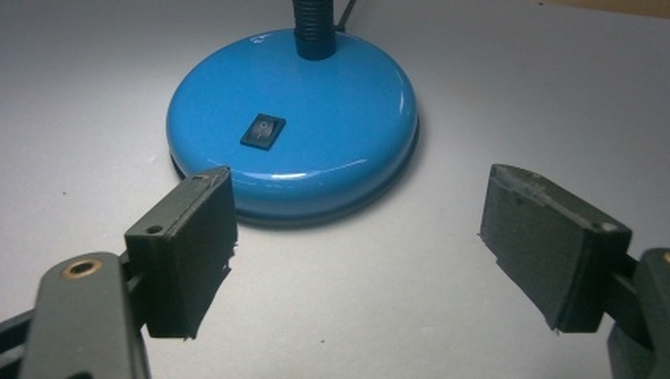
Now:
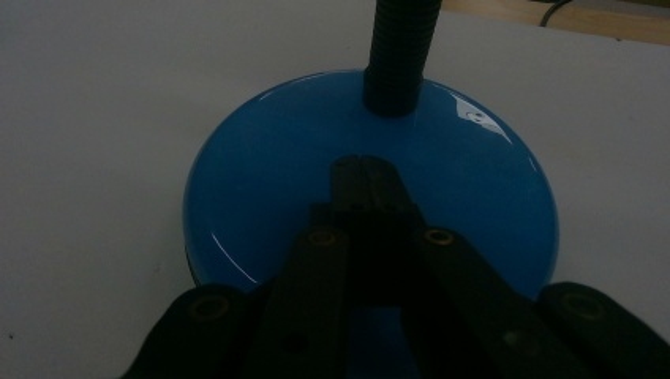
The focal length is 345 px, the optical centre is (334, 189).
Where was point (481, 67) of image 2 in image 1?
[414, 27]
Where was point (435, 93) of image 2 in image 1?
[352, 44]
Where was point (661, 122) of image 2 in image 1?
[547, 68]
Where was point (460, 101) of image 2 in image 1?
[369, 49]
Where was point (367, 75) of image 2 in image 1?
[295, 32]
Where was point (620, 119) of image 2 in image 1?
[515, 66]
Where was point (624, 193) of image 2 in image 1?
[495, 118]
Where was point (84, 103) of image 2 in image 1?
[105, 59]
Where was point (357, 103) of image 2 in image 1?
[293, 51]
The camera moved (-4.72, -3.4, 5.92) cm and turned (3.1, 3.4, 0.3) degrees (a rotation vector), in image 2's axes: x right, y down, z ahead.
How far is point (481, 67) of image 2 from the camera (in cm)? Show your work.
In image 1: (414, 27)
Lens distortion: small
Corrected for the turn = (414, 27) rotated by (-3.1, -3.4, -0.3) degrees = (390, 51)
Parallax in x = 390 - 481 = -91 px
Pixels from centre = 390 - 334 = 56 px
Depth = (focal length * move right - pixels from centre * move ahead) / parallax = (345 * (-4.72) - 56 * 5.92) / (-91) = (-1628.4 - 331.52) / (-91) = -1959.92 / (-91) = 21.5 cm
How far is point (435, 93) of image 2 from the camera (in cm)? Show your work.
In image 1: (352, 44)
Lens distortion: small
Corrected for the turn = (352, 44) rotated by (-3.1, -3.4, -0.3) degrees = (331, 66)
Parallax in x = 331 - 435 = -104 px
Pixels from centre = 331 - 334 = -3 px
Depth = (focal length * move right - pixels from centre * move ahead) / parallax = (345 * (-4.72) - (-3) * 5.92) / (-104) = (-1628.4 - (-17.76)) / (-104) = -1610.64 / (-104) = 15.5 cm
